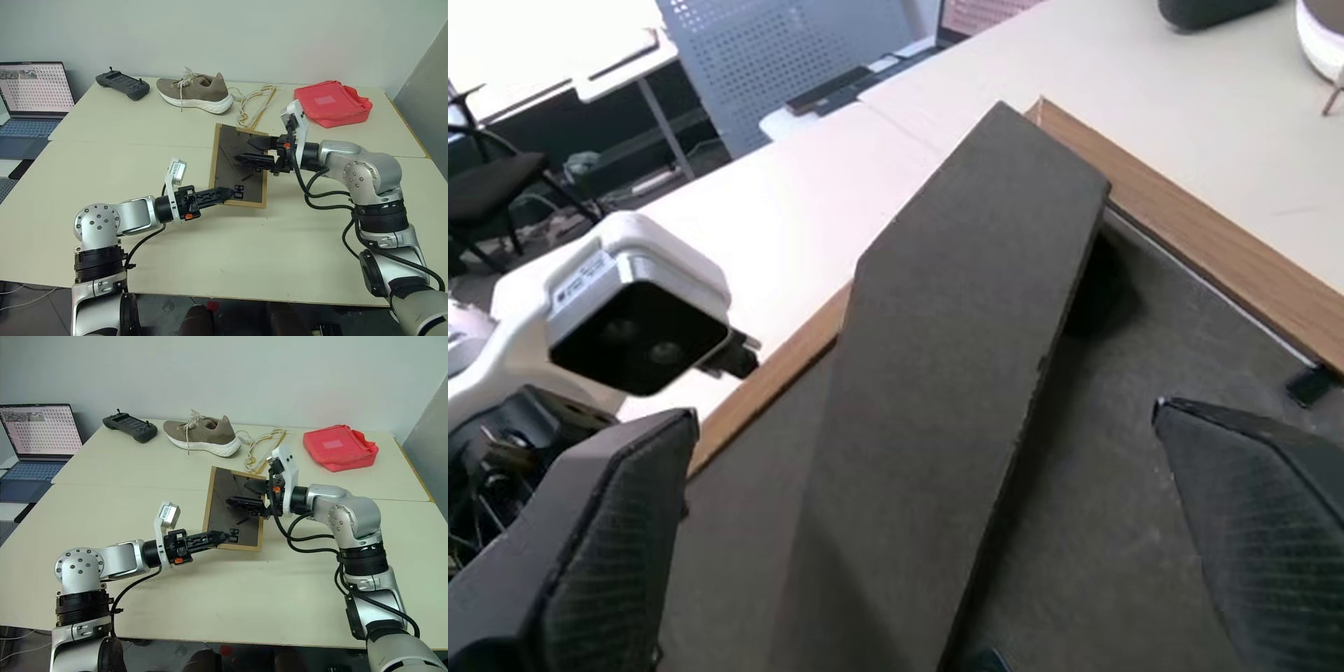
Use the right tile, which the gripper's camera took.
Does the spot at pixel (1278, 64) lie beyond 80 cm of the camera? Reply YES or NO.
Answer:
NO
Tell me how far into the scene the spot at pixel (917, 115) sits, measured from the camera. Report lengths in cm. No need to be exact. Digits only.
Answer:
59
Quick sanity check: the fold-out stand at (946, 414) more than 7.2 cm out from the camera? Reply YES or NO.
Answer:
YES
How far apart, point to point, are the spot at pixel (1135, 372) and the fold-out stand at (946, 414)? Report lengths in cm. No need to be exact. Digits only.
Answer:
4
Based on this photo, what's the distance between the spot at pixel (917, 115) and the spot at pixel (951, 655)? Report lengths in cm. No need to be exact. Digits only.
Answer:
53
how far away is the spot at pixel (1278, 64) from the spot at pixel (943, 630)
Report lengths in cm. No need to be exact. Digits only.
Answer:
44
